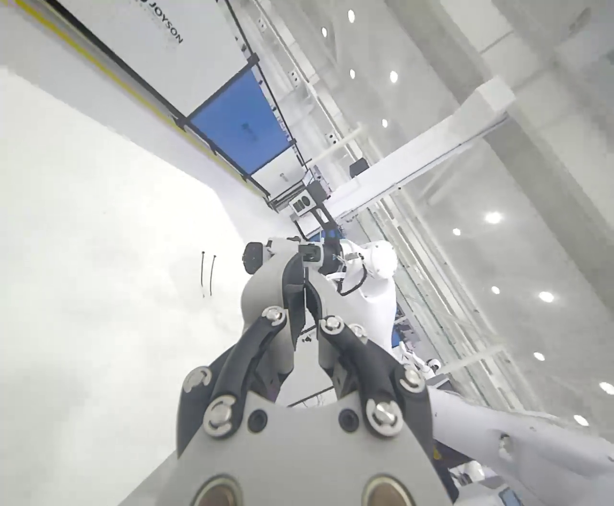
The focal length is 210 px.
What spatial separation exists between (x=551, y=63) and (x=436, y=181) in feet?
5.168

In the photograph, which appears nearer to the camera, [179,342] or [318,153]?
[179,342]

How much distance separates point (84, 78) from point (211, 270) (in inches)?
53.21

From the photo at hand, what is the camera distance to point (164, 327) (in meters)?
0.319

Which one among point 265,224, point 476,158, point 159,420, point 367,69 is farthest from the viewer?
point 367,69

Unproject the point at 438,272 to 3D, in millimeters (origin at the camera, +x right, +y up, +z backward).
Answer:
(2354, -282, -3632)

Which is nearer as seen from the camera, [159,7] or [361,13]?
[159,7]

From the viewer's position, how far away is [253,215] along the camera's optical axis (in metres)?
2.095

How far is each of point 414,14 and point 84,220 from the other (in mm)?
4344

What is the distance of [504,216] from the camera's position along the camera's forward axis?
2947 mm

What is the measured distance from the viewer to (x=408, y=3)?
108.98 inches

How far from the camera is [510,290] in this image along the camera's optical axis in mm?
3243

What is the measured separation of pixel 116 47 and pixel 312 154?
9.904 ft

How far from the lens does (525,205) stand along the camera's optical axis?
8.866 feet

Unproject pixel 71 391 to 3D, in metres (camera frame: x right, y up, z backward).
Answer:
(-0.218, -0.128, -0.203)

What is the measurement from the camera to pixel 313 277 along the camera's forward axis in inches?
4.89

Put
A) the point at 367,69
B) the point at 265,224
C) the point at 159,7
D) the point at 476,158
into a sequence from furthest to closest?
the point at 367,69
the point at 476,158
the point at 265,224
the point at 159,7

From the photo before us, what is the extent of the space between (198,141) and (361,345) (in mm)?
2203

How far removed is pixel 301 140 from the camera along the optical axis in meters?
3.907

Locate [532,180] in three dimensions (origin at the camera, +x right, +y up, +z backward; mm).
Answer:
(2810, 911, -2584)

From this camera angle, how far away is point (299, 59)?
378.1 centimetres

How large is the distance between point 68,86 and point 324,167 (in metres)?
3.401

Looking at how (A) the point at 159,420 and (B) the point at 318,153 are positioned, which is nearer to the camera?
(A) the point at 159,420
